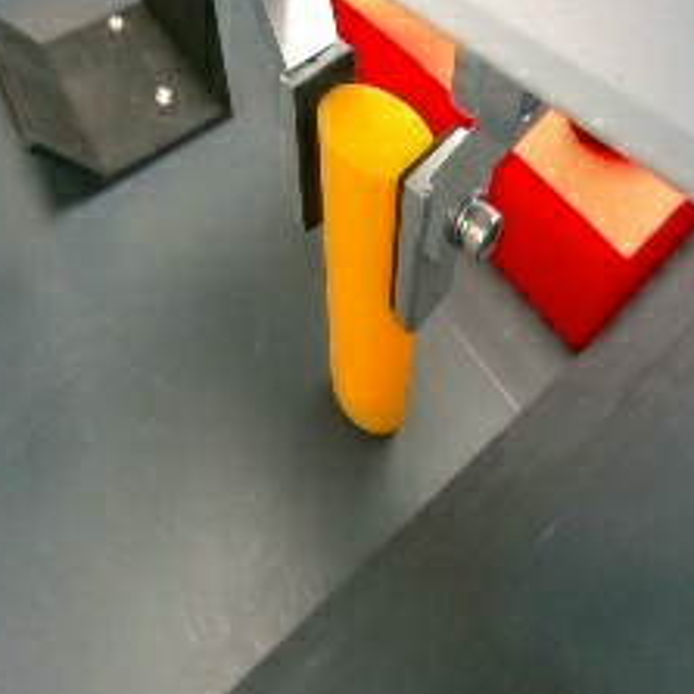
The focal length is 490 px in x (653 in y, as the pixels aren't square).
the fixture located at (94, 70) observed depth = 0.30 m
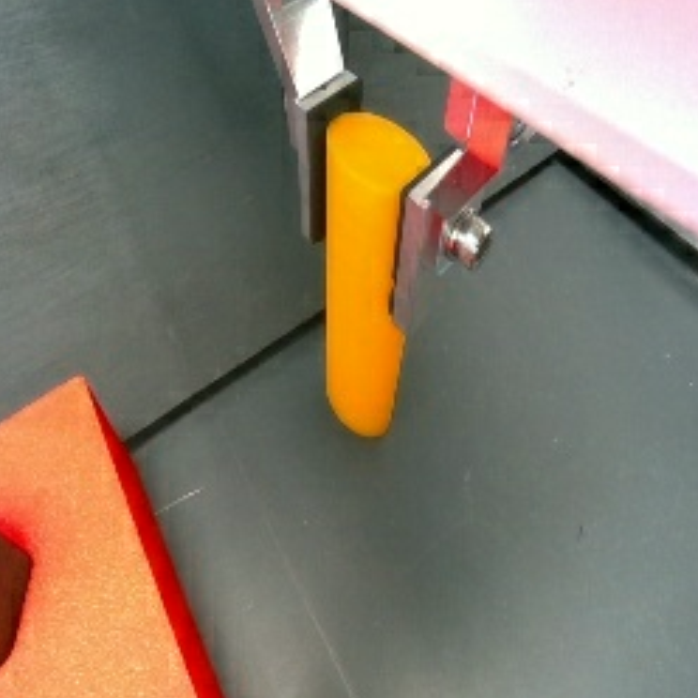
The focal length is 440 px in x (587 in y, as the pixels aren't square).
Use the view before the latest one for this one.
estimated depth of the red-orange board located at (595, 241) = 0.18 m
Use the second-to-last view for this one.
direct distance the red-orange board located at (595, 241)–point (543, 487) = 0.08 m
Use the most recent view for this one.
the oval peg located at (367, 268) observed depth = 0.14 m
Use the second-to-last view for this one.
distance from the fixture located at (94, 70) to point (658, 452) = 0.33 m
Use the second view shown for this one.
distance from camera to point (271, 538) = 0.17 m
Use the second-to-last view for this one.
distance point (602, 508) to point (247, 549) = 0.12 m
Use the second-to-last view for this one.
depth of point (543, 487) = 0.15 m
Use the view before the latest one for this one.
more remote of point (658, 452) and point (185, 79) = Point (185, 79)
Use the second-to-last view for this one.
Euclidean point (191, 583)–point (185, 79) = 0.23 m
